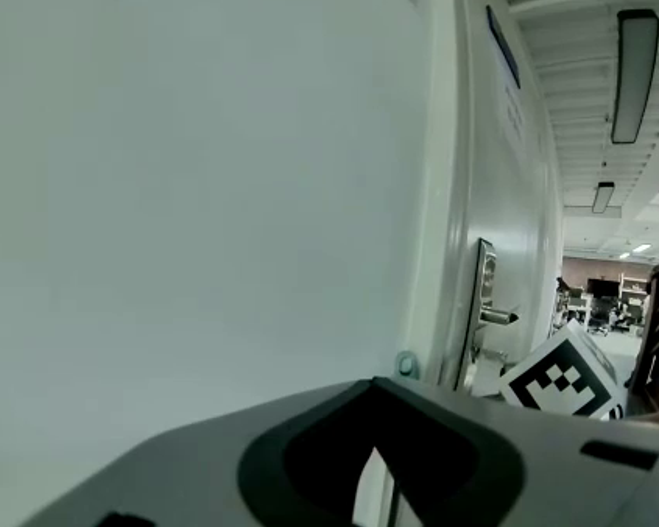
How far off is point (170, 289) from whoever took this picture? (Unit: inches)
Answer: 4.7 in
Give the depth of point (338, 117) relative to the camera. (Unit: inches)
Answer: 6.6 in
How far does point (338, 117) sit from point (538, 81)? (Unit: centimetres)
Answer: 179.0 cm
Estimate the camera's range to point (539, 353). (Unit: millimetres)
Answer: 117 mm
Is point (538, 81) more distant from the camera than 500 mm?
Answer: Yes
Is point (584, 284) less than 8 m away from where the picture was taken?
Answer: Yes
